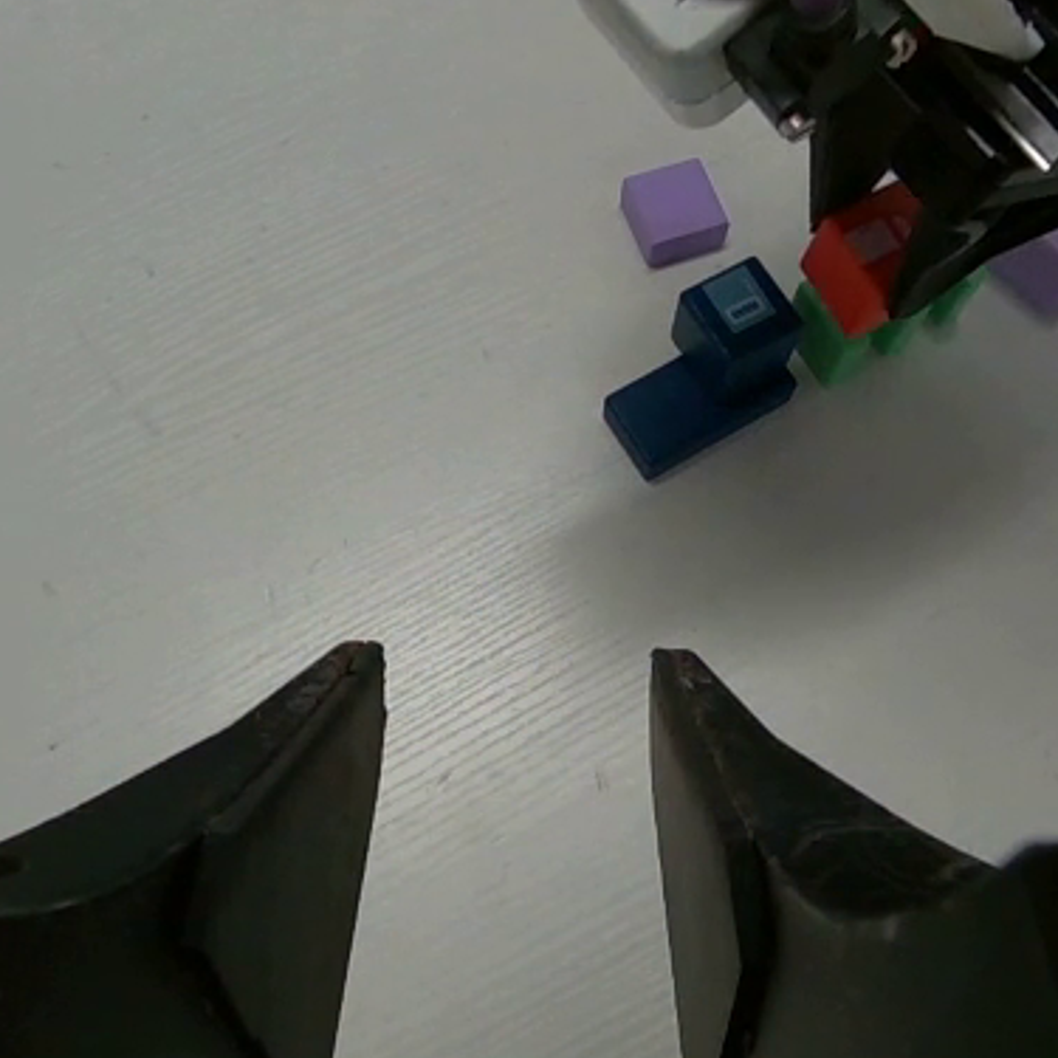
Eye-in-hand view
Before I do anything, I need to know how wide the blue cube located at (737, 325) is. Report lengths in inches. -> 1.4
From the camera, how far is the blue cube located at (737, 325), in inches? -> 13.6
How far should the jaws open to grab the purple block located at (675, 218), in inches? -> 1.3
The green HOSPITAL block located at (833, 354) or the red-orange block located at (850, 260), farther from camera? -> green HOSPITAL block
